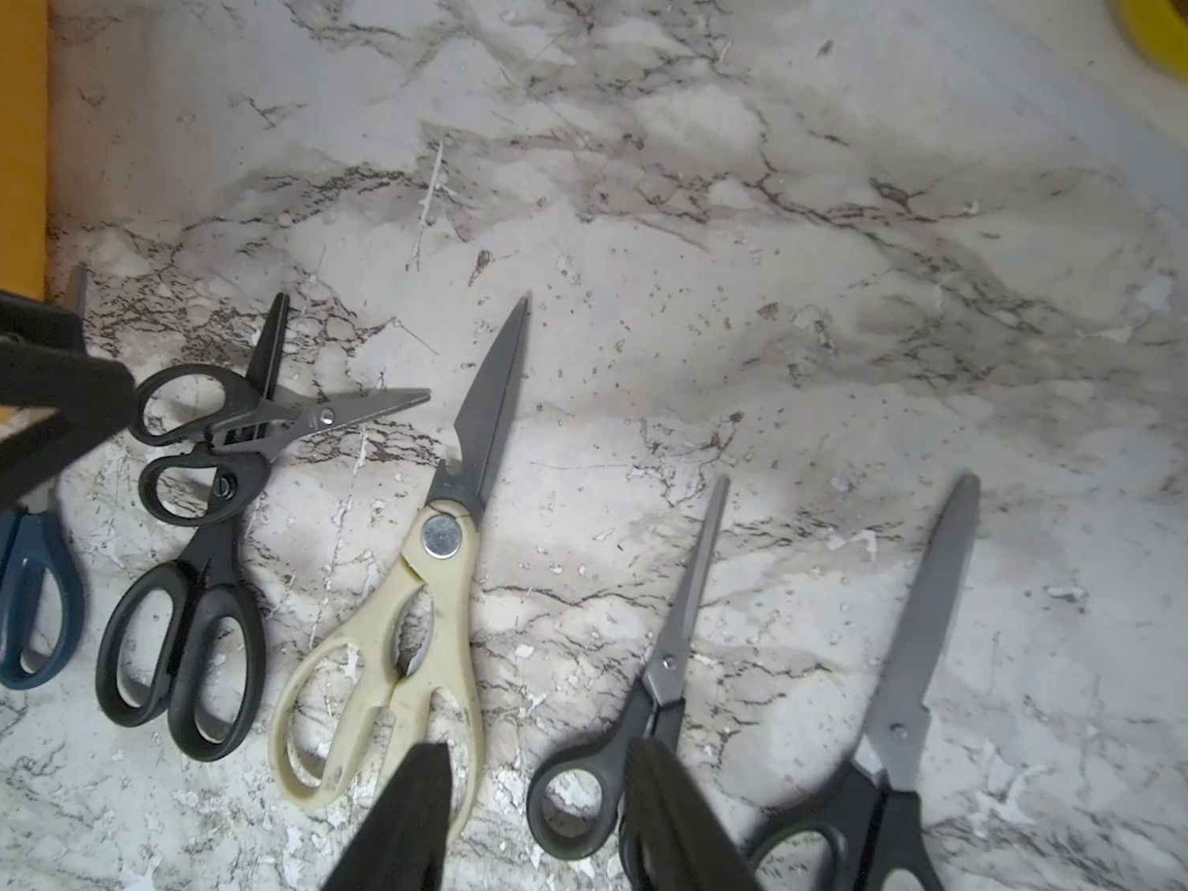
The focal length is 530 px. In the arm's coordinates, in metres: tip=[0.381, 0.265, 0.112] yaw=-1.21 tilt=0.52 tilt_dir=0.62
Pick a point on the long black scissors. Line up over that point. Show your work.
Long black scissors: at (198, 578)
Spot straight below the gripper: (565, 633)
Offset right in the image ≈ -0.148 m
Offset up in the image ≈ 0.014 m
Image right, in the arm's axes = (cos(yaw), sin(yaw)) = (cos(-1.21), sin(-1.21)) = (0.353, -0.936)
Image up, in the arm's axes = (-sin(yaw), cos(yaw)) = (0.936, 0.353)
Move = offset right × image right + offset up × image up = -0.148 × (0.353, -0.936) + 0.014 × (0.936, 0.353) = (-0.039, 0.143) m
Target = tip + move = (0.381, 0.265) + (-0.039, 0.143) = (0.342, 0.408) m
Length of the move = √((-0.039)² + 0.143²) = 0.148 m
Lined up to begin with (within 0.02 m)? 0.148 ≥ 0.02, so no
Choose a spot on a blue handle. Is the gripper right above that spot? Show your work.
Blue handle: at (39, 551)
Spot straight below the gripper: (565, 633)
Offset right in the image ≈ -0.220 m
Offset up in the image ≈ 0.023 m
Image right, in the arm's axes = (cos(yaw), sin(yaw)) = (cos(-1.21), sin(-1.21)) = (0.353, -0.936)
Image up, in the arm's axes = (-sin(yaw), cos(yaw)) = (0.936, 0.353)
Move = offset right × image right + offset up × image up = -0.220 × (0.353, -0.936) + 0.023 × (0.936, 0.353) = (-0.056, 0.214) m
Target = tip + move = (0.381, 0.265) + (-0.056, 0.214) = (0.325, 0.479) m
Length of the move = √((-0.056)² + 0.214²) = 0.221 m
Lined up (within 0.02 m)? 0.221 ≥ 0.02, so no
